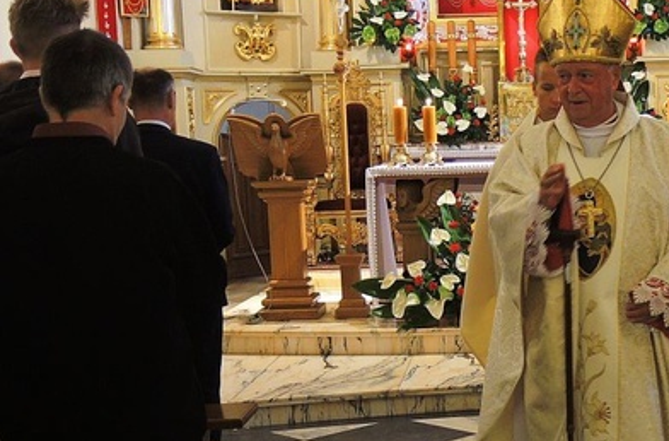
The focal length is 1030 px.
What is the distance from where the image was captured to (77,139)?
219 centimetres

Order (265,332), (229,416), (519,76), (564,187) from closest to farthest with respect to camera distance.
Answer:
(564,187)
(229,416)
(265,332)
(519,76)

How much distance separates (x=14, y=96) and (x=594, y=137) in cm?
167

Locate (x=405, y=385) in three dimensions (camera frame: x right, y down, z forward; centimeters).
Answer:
(41, 95, 591)

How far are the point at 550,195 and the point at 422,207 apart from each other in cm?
485

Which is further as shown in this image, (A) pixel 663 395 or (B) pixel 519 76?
(B) pixel 519 76

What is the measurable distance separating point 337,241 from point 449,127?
6.80 ft

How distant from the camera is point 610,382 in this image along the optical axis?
9.62ft

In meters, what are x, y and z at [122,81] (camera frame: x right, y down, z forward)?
(-0.46, -0.30, 2.33)

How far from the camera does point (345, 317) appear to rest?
737 centimetres

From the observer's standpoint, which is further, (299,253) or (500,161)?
(299,253)

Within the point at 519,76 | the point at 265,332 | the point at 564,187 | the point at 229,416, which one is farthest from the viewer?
the point at 519,76

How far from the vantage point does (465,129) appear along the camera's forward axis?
944 cm

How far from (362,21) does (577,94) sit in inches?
307

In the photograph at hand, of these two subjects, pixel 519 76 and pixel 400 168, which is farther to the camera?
pixel 519 76

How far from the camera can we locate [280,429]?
570 centimetres

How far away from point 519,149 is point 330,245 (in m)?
7.70

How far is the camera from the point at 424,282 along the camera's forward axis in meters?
6.83

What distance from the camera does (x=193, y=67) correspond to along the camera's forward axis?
1106cm

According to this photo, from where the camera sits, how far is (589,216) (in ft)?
9.99

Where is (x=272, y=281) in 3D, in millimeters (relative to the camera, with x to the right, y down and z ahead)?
(-453, 449, 7716)

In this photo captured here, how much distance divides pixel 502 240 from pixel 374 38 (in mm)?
7916

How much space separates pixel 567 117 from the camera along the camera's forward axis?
3147mm
